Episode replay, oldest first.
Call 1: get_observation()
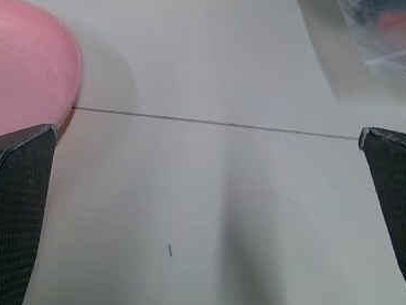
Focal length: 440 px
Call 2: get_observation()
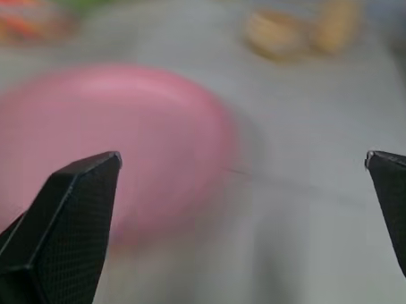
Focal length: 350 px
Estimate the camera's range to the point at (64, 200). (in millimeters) 67 millimeters
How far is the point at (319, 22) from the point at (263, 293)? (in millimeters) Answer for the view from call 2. 338 millimeters
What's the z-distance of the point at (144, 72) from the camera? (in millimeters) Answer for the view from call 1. 265 millimeters
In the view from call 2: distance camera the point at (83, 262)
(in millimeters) 74 millimeters
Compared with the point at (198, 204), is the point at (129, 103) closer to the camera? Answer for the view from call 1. no
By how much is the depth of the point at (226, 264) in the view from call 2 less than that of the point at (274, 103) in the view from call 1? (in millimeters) 62 millimeters
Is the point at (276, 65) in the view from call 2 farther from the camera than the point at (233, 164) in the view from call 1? yes
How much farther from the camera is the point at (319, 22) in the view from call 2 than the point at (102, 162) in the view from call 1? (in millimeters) 212 millimeters
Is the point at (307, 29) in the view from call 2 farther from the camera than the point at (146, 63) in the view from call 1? yes
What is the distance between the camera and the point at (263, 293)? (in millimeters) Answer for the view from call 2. 187 millimeters
